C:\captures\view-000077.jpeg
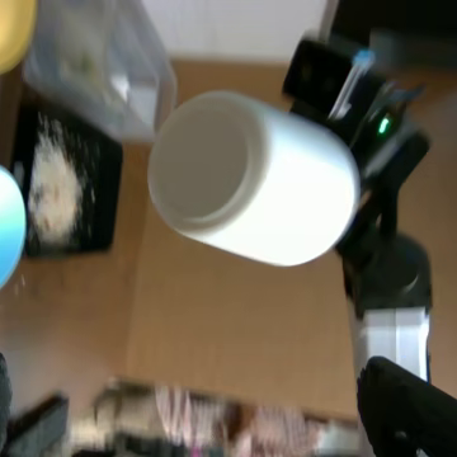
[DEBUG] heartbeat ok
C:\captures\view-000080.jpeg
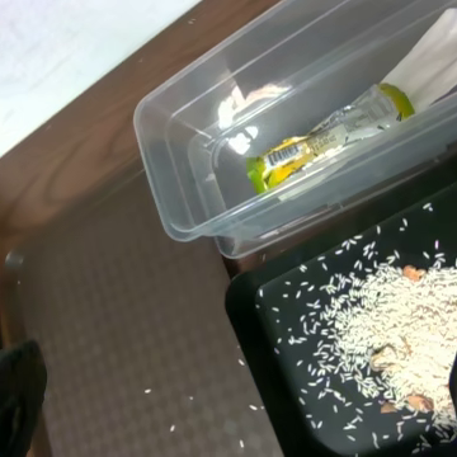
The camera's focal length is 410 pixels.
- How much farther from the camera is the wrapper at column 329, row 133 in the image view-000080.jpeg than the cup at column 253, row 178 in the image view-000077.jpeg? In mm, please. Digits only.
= 178
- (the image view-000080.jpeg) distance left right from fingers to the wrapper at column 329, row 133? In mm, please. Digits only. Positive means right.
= +66
